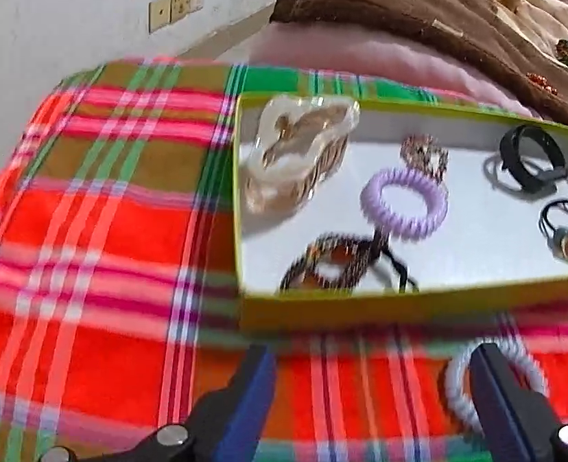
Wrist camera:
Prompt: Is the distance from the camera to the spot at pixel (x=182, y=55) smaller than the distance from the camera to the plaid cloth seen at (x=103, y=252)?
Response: No

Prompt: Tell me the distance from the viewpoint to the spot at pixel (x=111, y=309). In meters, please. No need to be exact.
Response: 0.19 meters

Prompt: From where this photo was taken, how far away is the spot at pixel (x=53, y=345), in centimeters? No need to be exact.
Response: 17 centimeters

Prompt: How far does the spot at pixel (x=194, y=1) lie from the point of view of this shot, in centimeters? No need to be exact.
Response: 116 centimeters

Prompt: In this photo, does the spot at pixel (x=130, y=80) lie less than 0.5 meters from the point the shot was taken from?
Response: Yes

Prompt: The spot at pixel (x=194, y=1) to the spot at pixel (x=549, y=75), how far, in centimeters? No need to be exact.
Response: 105 centimeters

